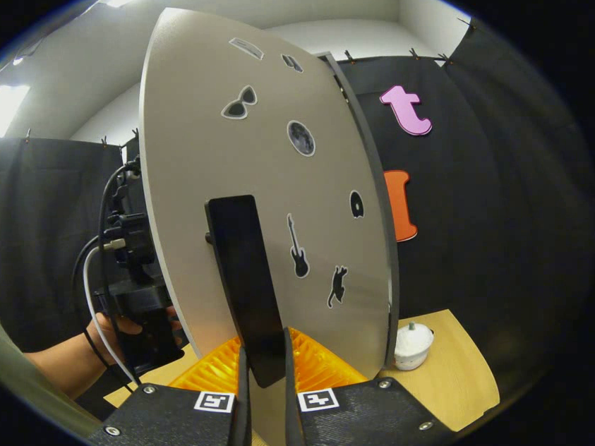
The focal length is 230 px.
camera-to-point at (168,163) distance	10.8 cm
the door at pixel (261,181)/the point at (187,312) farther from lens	the door at pixel (261,181)
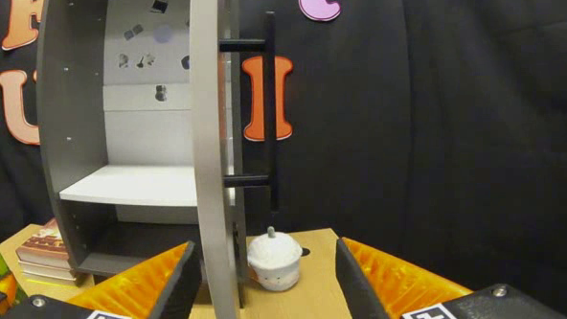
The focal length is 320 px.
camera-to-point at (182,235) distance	71.9 cm
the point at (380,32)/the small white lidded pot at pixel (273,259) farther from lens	the point at (380,32)
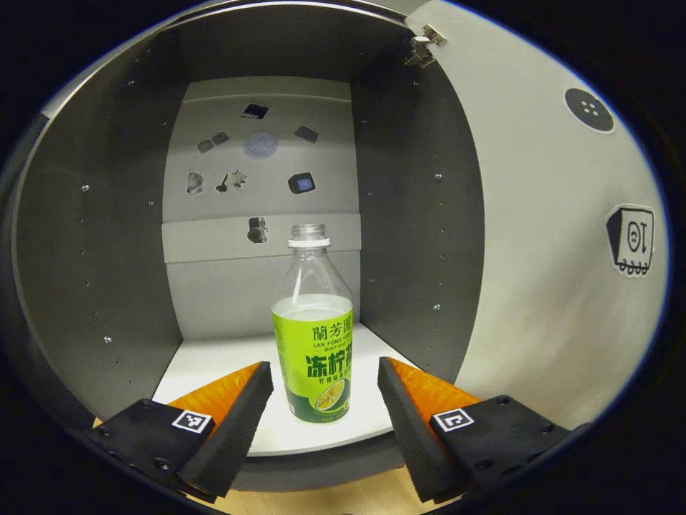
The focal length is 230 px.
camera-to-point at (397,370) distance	11.9 cm
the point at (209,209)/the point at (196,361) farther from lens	the point at (209,209)
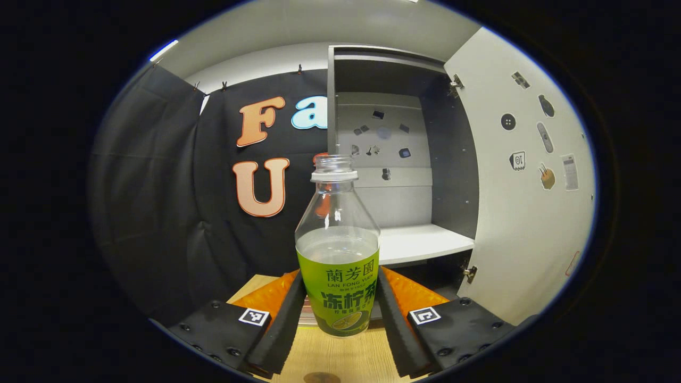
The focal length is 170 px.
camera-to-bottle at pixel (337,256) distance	9.6 cm
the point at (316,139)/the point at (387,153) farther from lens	the point at (316,139)
